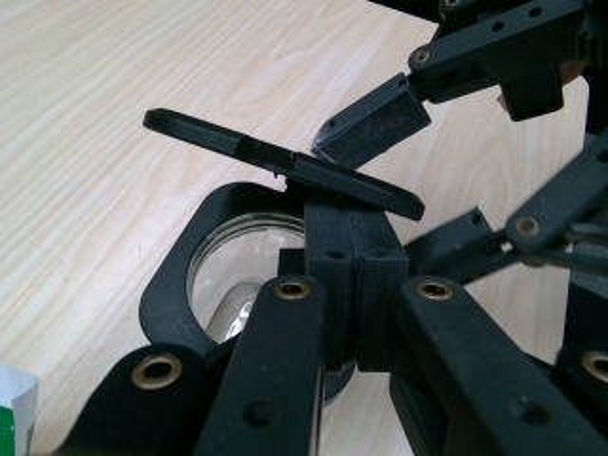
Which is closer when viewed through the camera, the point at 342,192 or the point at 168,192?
the point at 342,192

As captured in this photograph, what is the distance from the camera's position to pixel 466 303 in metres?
0.069

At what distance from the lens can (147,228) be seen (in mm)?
248

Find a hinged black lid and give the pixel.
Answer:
(289, 164)

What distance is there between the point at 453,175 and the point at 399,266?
9.31 inches

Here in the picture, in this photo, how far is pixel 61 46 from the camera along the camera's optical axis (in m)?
0.341

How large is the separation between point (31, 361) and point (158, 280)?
11.2 centimetres

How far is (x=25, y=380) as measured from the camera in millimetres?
118

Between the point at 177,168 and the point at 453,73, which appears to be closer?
the point at 453,73

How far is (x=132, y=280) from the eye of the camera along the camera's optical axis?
22.9 cm

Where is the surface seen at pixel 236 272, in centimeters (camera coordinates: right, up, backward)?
(-2.7, -1.8, -16.5)

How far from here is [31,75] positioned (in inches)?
12.55

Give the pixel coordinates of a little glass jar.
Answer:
(240, 276)

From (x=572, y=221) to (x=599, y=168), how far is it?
1.6cm

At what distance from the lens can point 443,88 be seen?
0.141 meters

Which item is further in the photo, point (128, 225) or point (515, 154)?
point (515, 154)

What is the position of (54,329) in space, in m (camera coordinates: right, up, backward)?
(-0.127, -0.052, -0.210)

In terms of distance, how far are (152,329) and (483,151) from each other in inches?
10.81

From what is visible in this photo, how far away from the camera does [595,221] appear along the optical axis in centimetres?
10.4
